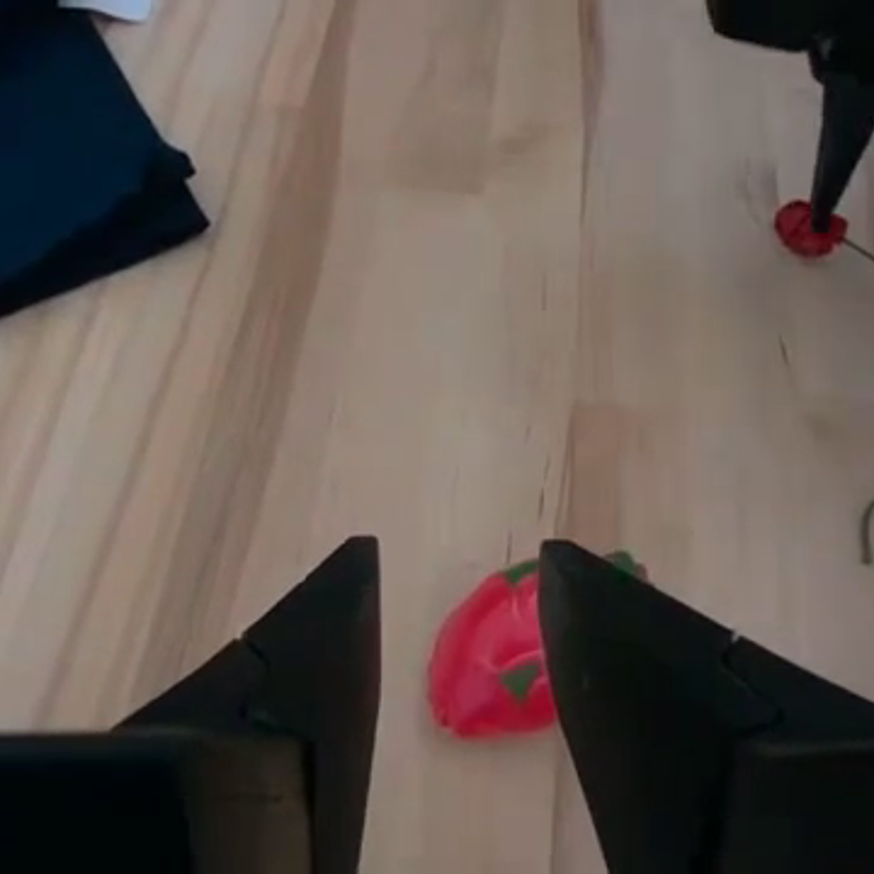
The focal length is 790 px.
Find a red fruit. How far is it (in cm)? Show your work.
Location: (812, 243)
Edge pixels: (775, 217), (840, 245)
Apparent size = √((840 - 775)² + (245 - 217)²) = 71 px
Real size ≈ 3.0 cm
Distance from the camera = focal length × real size / apparent size = 790 × 3.0 / 71 = 33.4 cm
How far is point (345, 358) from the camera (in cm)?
32.2
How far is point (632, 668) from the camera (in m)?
0.075
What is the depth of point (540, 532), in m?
0.288
